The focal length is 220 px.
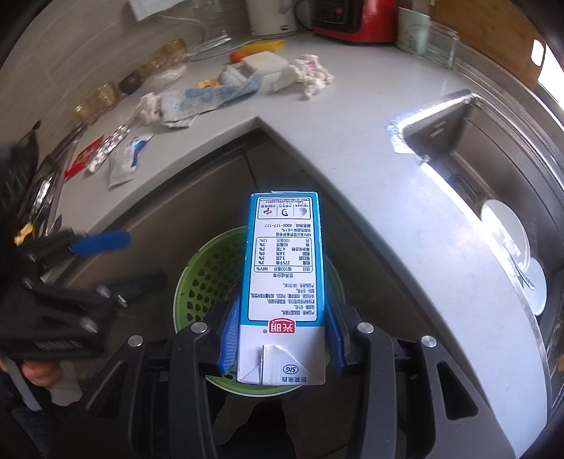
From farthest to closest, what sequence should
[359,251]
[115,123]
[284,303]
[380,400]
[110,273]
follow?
1. [115,123]
2. [110,273]
3. [359,251]
4. [284,303]
5. [380,400]

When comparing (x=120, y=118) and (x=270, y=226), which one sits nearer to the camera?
(x=270, y=226)

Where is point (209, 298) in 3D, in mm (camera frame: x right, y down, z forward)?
(-143, 130, 398)

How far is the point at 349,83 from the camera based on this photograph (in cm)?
26.3

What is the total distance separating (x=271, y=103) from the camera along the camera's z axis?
254 mm

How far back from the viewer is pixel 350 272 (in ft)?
0.969

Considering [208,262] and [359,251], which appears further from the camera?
[208,262]

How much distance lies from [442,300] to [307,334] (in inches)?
4.60

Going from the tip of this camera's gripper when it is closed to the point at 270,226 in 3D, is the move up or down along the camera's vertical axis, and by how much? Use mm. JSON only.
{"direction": "up", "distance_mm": 40}

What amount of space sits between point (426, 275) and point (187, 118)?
34.7cm

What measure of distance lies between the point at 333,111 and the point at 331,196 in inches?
4.81

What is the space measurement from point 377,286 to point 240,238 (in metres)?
0.232

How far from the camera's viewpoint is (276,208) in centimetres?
12.1

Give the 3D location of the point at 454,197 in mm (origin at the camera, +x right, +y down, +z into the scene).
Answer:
(168, -35, 159)

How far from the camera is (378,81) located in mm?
264

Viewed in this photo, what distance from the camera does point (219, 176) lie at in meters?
0.299

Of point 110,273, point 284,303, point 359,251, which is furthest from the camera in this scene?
point 110,273

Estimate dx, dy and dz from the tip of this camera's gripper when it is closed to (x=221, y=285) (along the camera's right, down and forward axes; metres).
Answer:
(-0.127, 0.073, 0.302)

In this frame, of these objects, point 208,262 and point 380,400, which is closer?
point 380,400

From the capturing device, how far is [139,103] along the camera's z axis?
0.934 ft

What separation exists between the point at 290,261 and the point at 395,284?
134 mm

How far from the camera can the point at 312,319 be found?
9.2 centimetres

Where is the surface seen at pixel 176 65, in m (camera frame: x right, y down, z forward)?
(-0.329, -0.521, 0.463)

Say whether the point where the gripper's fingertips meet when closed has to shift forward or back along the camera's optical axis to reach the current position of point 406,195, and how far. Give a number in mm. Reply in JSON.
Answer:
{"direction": "forward", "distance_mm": 38}

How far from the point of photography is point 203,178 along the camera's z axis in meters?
0.285

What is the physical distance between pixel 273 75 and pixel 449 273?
1.230ft

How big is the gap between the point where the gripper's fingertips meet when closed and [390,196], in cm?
12.2
